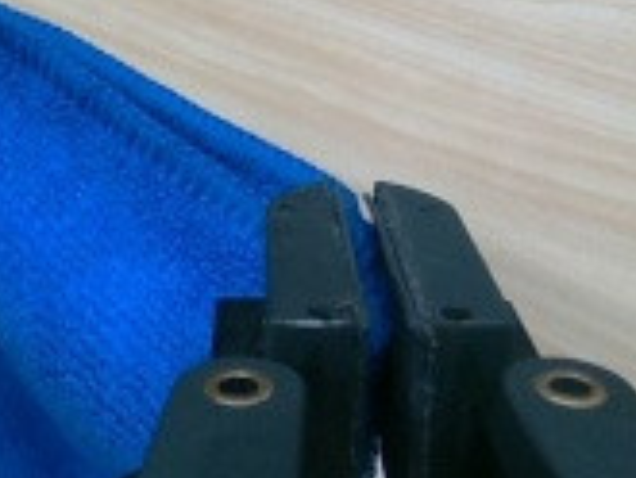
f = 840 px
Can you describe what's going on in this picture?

A dark two-fingered gripper is pinching the edge of a blue fabric item on a light wood-grain surface.

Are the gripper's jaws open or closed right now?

Nearly closed, pinching something

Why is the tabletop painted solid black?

It isn't; it's light wood-grain.

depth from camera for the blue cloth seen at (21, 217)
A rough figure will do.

~12 centimeters

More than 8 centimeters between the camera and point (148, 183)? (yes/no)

yes

